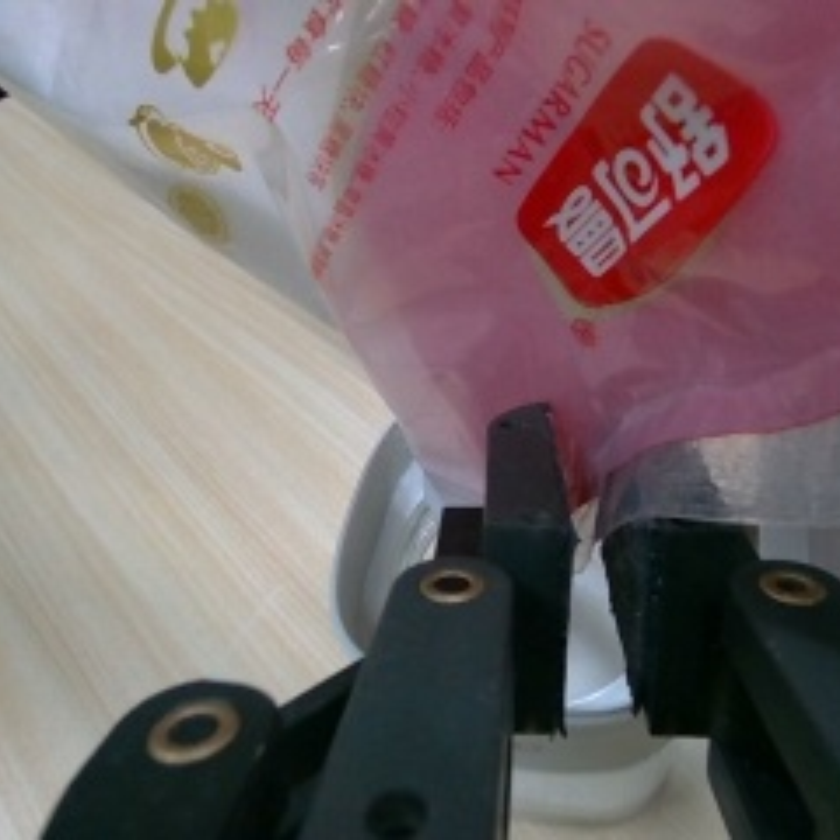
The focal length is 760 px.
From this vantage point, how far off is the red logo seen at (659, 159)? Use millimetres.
72 millimetres.
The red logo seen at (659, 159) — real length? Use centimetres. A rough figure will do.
3 centimetres.
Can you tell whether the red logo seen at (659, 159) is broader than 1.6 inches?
No.
